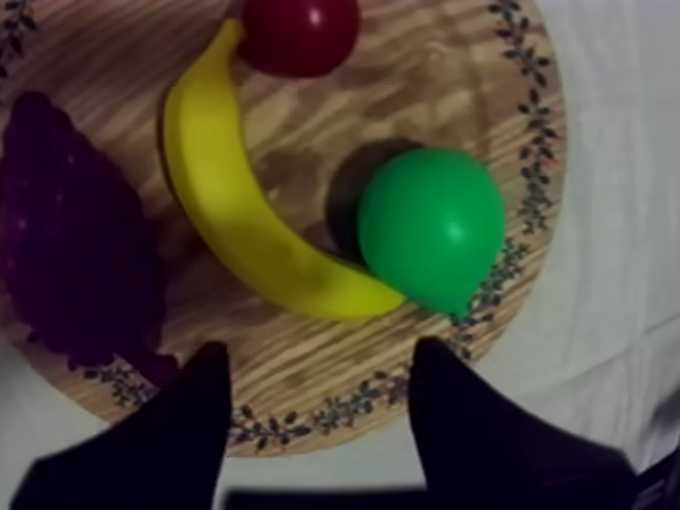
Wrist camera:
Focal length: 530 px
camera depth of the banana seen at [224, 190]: 20.8 centimeters.
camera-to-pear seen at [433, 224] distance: 21.2 centimeters.
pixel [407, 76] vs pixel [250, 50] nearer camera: Pixel [250, 50].
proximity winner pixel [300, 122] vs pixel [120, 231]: Pixel [120, 231].
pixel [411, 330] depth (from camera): 28.1 centimeters.
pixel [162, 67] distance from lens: 22.2 centimeters.
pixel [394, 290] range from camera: 25.3 centimeters.
